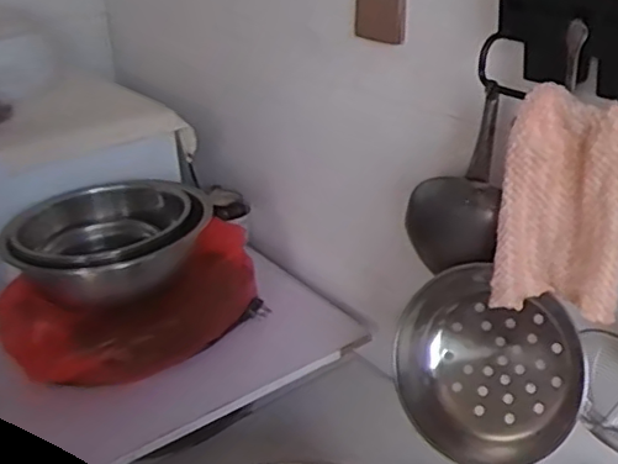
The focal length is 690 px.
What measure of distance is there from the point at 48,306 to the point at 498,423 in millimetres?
622

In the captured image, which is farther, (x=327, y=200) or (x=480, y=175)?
(x=327, y=200)

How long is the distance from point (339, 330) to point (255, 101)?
1.523ft

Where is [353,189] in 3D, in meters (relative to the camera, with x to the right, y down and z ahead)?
(0.087, -0.083, 1.347)

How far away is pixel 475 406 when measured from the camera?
0.815 meters

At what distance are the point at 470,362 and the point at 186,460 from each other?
1.675 feet

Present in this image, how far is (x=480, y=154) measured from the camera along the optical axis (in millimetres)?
771

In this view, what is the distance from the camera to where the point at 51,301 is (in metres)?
0.977

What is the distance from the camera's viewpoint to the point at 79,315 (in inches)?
38.81

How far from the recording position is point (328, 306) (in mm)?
1231

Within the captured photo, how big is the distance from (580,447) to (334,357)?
381 millimetres

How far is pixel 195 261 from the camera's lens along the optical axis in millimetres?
1086

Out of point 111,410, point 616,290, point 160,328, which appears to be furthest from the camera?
point 111,410

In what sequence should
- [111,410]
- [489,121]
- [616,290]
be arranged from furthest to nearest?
1. [111,410]
2. [489,121]
3. [616,290]

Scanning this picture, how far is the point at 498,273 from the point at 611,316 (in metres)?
0.116

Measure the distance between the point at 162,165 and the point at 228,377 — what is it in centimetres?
40.7

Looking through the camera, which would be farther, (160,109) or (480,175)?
(160,109)

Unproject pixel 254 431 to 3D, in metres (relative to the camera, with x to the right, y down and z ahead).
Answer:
(-0.089, 0.327, 1.142)

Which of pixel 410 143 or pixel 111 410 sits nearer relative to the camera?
pixel 111 410

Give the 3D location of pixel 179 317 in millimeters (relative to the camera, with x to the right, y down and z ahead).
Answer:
(-191, 127, 1036)

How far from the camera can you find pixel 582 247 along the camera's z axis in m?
0.669

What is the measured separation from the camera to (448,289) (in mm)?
801

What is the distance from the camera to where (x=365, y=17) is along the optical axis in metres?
0.961
